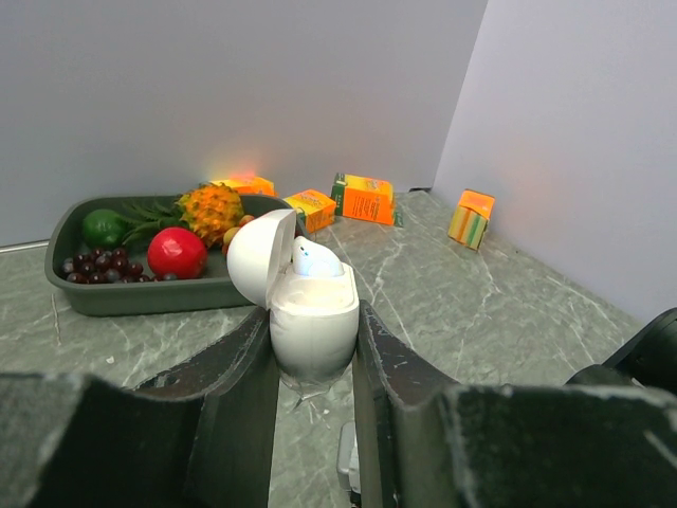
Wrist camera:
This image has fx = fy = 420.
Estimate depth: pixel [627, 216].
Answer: 0.736 metres
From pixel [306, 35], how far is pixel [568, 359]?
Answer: 0.683 metres
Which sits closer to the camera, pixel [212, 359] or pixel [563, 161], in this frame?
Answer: pixel [212, 359]
